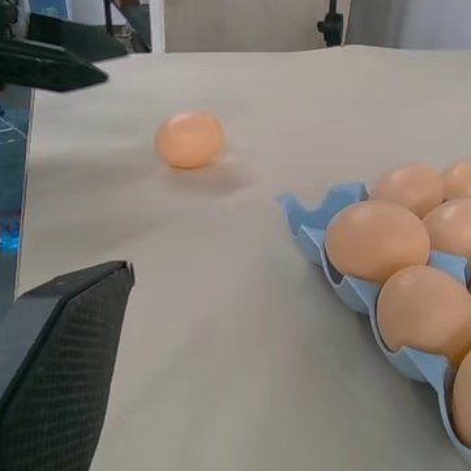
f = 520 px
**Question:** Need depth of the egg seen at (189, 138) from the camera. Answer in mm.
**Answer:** 372 mm.

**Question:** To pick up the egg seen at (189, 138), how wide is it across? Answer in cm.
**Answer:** 4.9 cm.

